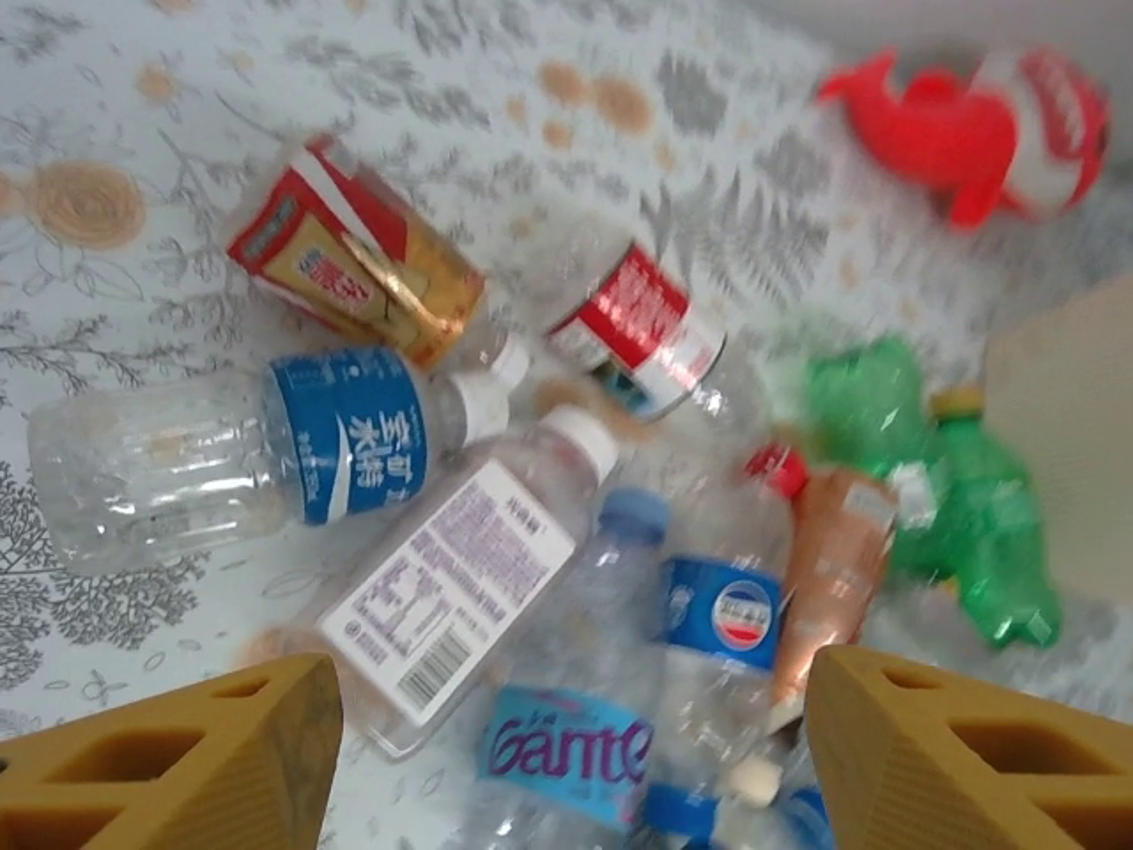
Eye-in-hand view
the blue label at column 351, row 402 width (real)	1.8 in
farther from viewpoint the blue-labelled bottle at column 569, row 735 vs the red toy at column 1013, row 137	The red toy
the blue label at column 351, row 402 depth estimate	9.7 in
